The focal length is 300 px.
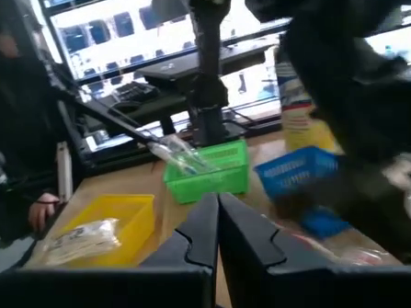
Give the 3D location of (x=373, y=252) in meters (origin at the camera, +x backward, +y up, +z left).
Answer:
(-0.342, -0.110, -0.188)

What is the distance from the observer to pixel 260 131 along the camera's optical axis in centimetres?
74.7

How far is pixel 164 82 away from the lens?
1172mm

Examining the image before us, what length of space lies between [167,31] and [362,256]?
10.988ft

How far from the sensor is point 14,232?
1268mm

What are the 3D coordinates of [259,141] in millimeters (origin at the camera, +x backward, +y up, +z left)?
(-708, 28, -126)

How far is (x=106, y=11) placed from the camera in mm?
3115

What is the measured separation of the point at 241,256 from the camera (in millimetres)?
75

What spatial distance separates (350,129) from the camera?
21.0cm

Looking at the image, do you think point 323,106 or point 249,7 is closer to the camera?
point 323,106

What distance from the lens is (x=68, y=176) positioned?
682mm

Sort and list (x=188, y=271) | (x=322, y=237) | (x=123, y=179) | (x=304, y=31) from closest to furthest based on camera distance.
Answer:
1. (x=188, y=271)
2. (x=304, y=31)
3. (x=322, y=237)
4. (x=123, y=179)

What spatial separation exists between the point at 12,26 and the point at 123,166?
0.389 meters

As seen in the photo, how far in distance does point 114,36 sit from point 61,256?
130.02 inches

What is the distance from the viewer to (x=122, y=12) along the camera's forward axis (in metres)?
3.145

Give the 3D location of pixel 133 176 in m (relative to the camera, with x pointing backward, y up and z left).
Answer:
(-0.697, -0.052, 0.169)

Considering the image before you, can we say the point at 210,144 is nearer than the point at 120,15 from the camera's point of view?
Yes

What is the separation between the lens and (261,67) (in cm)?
116.7

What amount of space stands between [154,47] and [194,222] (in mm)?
3500

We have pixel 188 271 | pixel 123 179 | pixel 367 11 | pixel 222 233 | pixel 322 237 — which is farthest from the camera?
pixel 123 179

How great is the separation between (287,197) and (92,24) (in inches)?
138.31

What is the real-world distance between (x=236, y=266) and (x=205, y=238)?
0.66 inches

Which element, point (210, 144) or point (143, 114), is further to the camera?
point (143, 114)
